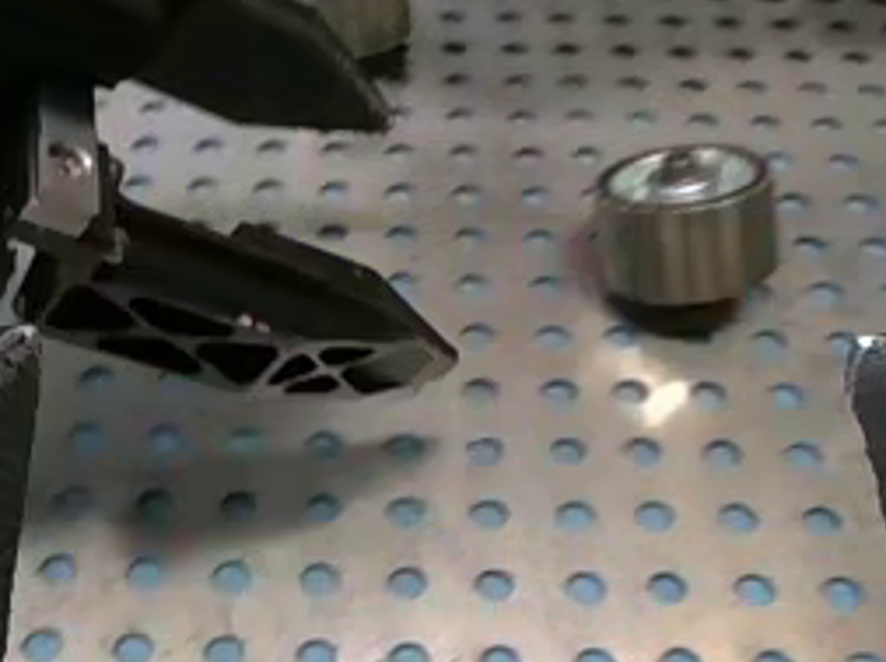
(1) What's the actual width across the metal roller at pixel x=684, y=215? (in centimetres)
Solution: about 3.4 cm
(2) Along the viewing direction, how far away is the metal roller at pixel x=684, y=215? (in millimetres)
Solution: about 262 mm
